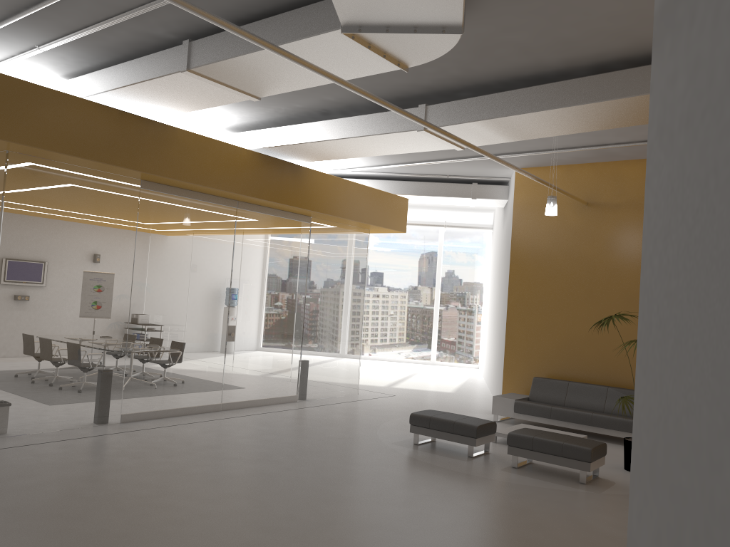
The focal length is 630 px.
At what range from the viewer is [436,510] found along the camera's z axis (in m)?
5.76

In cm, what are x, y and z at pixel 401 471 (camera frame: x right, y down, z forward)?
(41, 219, 698)

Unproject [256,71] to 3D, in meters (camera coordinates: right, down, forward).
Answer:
(-1.10, -2.06, 6.43)

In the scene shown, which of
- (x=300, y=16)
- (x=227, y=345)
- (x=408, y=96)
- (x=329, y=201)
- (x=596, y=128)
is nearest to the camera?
(x=300, y=16)

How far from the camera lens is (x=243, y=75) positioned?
21.5ft

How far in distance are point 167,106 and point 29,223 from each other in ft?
7.06

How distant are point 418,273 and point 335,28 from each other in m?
14.9

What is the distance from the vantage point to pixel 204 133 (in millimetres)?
10315

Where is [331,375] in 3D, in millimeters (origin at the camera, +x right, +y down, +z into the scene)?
(-622, 1918, 11853)

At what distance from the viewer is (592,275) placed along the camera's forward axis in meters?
10.7

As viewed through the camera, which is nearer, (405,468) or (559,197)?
(405,468)

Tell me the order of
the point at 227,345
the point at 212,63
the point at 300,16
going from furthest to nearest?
the point at 227,345, the point at 212,63, the point at 300,16

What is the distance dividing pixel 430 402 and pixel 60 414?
261 inches

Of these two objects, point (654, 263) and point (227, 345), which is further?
point (227, 345)

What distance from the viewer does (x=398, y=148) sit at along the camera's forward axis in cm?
886

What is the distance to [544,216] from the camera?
37.2 ft

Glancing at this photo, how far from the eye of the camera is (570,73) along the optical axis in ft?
22.8

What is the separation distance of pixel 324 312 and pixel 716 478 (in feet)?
30.8

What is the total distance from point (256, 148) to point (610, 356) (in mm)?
6630

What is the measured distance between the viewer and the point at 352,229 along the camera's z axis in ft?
40.1

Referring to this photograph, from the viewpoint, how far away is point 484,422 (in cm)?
809

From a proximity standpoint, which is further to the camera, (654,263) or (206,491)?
(206,491)

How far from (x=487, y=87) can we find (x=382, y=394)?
23.2ft
